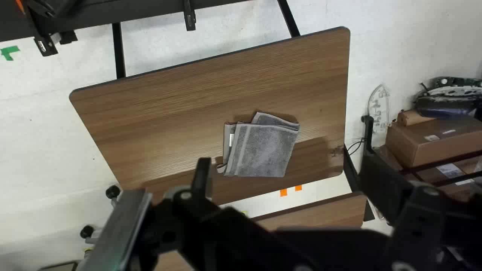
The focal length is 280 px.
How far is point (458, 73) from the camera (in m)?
1.50
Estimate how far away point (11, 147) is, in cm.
137.1
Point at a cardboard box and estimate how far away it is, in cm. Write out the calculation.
Pixel: (424, 143)
Edges: (432, 120), (436, 161)
Apparent size = √((436 − 432)² + (161 − 120)²) = 41 px
Actual size ≈ 22.3 cm
Distance = focal length × actual size ÷ apparent size = 280 × 22.3 ÷ 41 = 152.3 cm
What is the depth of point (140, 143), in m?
0.69
